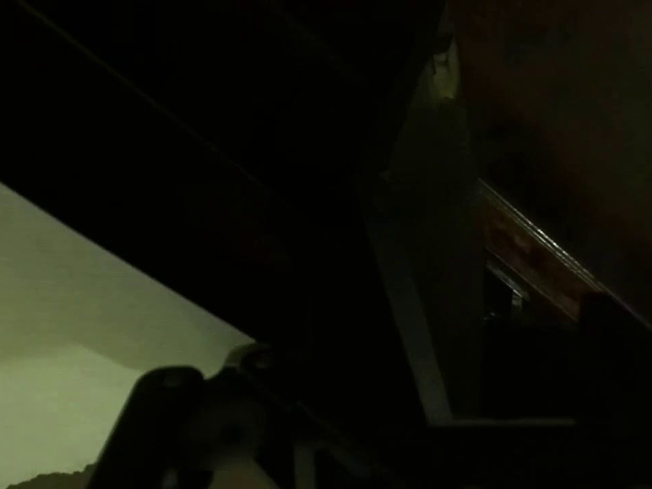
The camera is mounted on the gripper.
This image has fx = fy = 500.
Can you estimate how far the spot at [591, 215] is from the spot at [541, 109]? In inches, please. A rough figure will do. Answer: 3 inches.
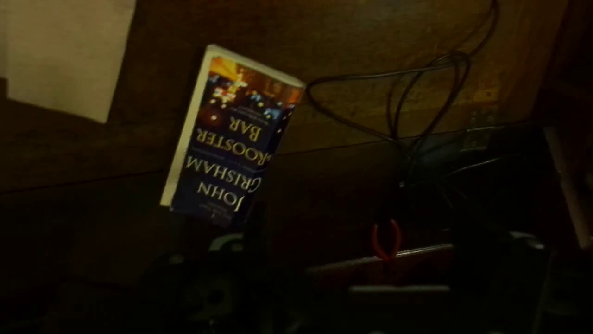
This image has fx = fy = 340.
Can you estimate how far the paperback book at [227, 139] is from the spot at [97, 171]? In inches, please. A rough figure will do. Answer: 6 inches.
